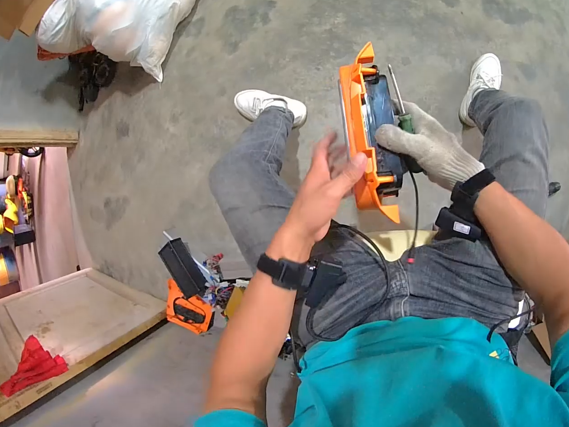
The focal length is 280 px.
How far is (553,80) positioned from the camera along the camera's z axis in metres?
0.437

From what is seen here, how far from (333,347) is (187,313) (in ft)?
2.771

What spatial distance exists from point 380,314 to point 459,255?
0.142 m

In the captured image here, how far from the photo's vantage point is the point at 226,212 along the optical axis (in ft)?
1.528

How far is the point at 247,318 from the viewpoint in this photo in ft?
1.043

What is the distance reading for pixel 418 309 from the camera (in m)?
0.313

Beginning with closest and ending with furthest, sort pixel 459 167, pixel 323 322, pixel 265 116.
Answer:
pixel 459 167 < pixel 323 322 < pixel 265 116

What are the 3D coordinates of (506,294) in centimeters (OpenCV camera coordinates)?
(30.5, 12.3, 28.7)

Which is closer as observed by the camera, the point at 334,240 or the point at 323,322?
the point at 323,322

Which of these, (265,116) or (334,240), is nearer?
(334,240)

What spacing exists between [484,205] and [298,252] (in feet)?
0.791

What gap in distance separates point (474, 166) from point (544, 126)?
160mm

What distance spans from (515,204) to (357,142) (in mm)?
220

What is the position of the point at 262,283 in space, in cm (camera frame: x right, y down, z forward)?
(-2.7, 8.1, 31.8)

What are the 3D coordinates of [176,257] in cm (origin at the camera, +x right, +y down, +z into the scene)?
(-37.1, 15.0, 89.3)

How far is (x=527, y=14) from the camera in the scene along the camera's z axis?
1.365ft

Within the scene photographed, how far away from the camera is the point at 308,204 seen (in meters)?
0.305

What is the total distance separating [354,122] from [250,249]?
249mm

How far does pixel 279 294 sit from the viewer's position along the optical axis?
12.54 inches

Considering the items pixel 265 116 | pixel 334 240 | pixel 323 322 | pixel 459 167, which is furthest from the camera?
pixel 265 116

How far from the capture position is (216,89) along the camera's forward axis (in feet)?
2.876

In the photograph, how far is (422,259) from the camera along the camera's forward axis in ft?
1.216
